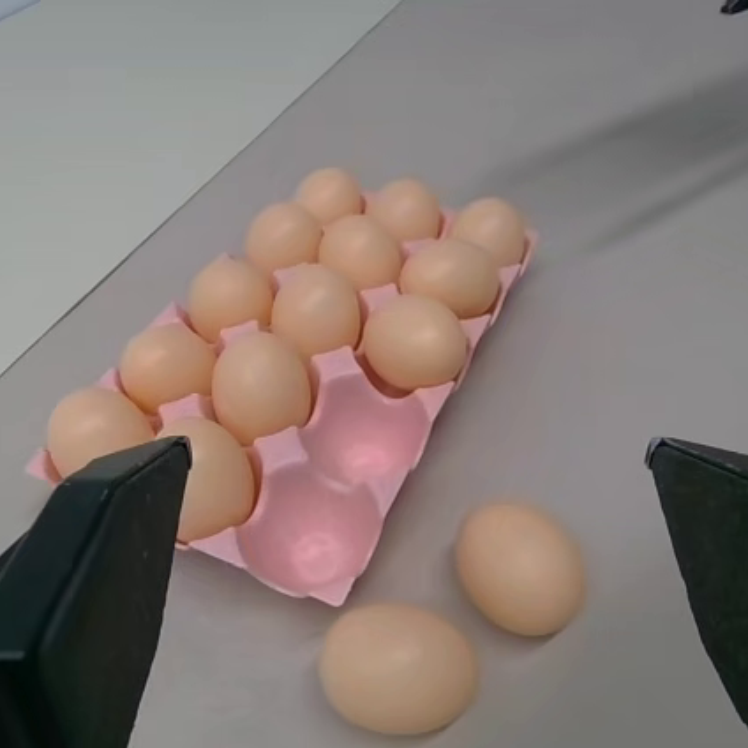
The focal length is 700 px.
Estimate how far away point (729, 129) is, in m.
0.455
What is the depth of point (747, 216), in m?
0.387
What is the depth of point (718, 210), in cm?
39.2
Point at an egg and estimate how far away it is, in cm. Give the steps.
Location: (399, 671)
Endpoints: (318, 670), (478, 670)
Size in the image = 478 − 318 = 160 px
Real size ≈ 4.7 cm
Depth = focal length × real size / size in the image = 700 × 4.7 / 160 = 20.6 cm
